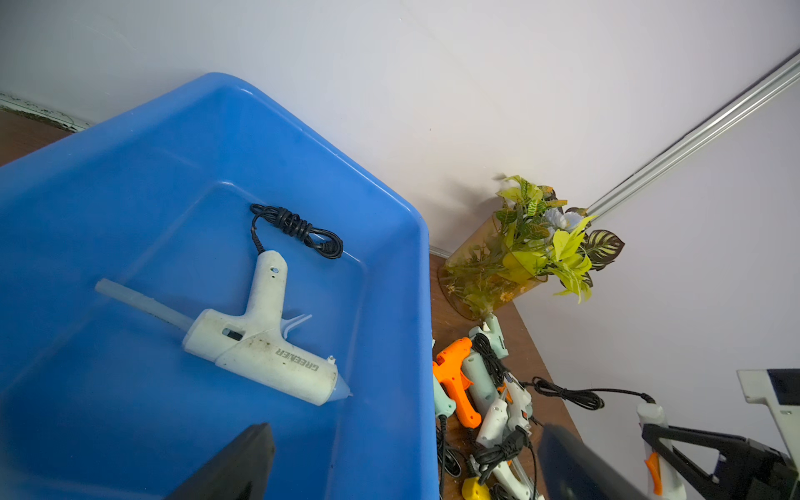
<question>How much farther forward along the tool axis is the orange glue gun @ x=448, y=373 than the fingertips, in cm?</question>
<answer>25.4 centimeters</answer>
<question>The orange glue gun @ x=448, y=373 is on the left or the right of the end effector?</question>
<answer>right</answer>
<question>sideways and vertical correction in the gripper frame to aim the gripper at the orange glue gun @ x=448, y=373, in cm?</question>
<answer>7.4 centimeters right; 23.7 centimeters down</answer>
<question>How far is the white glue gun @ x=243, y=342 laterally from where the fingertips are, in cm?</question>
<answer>14.2 centimeters left</answer>
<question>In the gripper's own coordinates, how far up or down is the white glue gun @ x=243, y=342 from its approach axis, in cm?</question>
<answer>8.0 centimeters down</answer>
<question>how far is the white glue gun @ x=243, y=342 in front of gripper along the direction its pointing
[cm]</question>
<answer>13.6 centimeters</answer>
